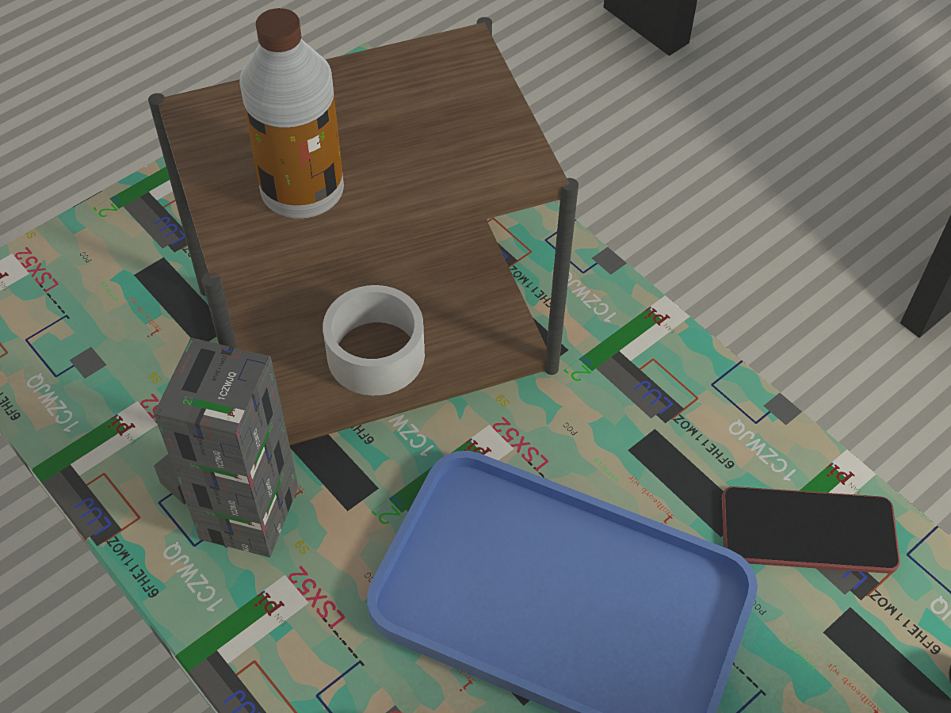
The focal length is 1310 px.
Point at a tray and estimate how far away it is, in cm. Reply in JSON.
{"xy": [560, 593], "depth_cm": 111.5}
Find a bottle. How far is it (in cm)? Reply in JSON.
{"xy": [292, 120], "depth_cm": 92.6}
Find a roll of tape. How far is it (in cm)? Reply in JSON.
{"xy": [370, 311], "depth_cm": 124.5}
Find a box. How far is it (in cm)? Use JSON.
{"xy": [229, 445], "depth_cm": 98.3}
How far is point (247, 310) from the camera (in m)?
1.267
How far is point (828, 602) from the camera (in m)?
1.116
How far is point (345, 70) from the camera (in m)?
1.106
